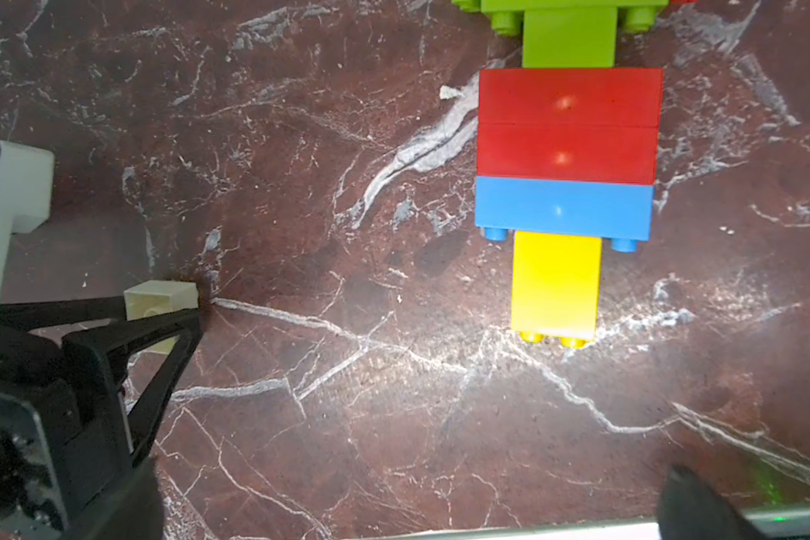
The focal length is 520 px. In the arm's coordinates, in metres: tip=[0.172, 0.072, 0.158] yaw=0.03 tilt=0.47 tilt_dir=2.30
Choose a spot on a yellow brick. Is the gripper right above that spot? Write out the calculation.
Yellow brick: at (556, 286)
Going straight down, the gripper lands at: (512, 277)
Offset right in the image ≈ 0.020 m
Offset up in the image ≈ 0.006 m
Image right, in the arm's axes = (cos(yaw), sin(yaw)) = (cos(0.03), sin(0.03)) = (1.000, 0.030)
Image up, in the arm's axes = (-sin(yaw), cos(yaw)) = (-0.030, 1.000)
Move = offset right * image right + offset up * image up = 0.020 * (1.000, 0.030) + 0.006 * (-0.030, 1.000) = (0.020, 0.007) m
New position = tip + move = (0.172, 0.072) + (0.020, 0.007) = (0.192, 0.079) m
Distance to move = sqrt(0.020^2 + 0.007^2) = 0.021 m
Lined up (within 0.02 m)? 0.021 >= 0.02, so no
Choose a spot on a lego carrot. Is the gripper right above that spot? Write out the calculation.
Lego carrot: at (565, 141)
Going straight down, the gripper lands at: (512, 277)
Offset right in the image ≈ 0.022 m
Offset up in the image ≈ 0.058 m
Image right, in the arm's axes = (cos(yaw), sin(yaw)) = (cos(0.03), sin(0.03)) = (1.000, 0.030)
Image up, in the arm's axes = (-sin(yaw), cos(yaw)) = (-0.030, 1.000)
Move = offset right * image right + offset up * image up = 0.022 * (1.000, 0.030) + 0.058 * (-0.030, 1.000) = (0.020, 0.059) m
New position = tip + move = (0.172, 0.072) + (0.020, 0.059) = (0.192, 0.131) m
Distance to move = sqrt(0.020^2 + 0.059^2) = 0.062 m
Lined up (within 0.02 m)? 0.062 >= 0.02, so no
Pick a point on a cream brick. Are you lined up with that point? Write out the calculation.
Cream brick: at (157, 299)
Going straight down, the gripper lands at: (512, 277)
Offset right in the image ≈ -0.185 m
Offset up in the image ≈ -0.023 m
Image right, in the arm's axes = (cos(yaw), sin(yaw)) = (cos(0.03), sin(0.03)) = (1.000, 0.030)
Image up, in the arm's axes = (-sin(yaw), cos(yaw)) = (-0.030, 1.000)
Move = offset right * image right + offset up * image up = -0.185 * (1.000, 0.030) + (-0.023) * (-0.030, 1.000) = (-0.184, -0.029) m
New position = tip + move = (0.172, 0.072) + (-0.184, -0.029) = (-0.012, 0.043) m
Distance to move = sqrt((-0.184)^2 + (-0.029)^2) = 0.186 m
Lined up (within 0.02 m)? 0.186 >= 0.02, so no
